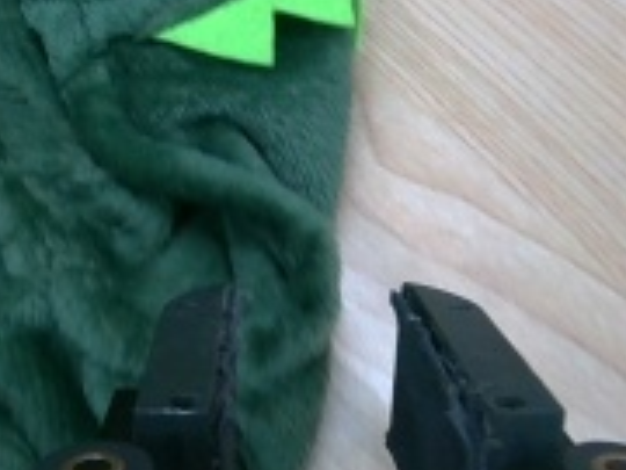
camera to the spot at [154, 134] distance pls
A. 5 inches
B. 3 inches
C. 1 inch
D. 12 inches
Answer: A
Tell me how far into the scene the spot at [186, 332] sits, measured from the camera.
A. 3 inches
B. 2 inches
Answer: A
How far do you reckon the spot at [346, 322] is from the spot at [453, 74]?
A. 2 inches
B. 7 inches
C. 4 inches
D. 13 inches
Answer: A
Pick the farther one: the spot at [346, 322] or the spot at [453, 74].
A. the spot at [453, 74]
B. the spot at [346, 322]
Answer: A
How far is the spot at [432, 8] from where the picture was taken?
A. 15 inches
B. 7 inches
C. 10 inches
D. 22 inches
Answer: B
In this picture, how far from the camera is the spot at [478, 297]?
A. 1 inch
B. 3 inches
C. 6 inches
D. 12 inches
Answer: C
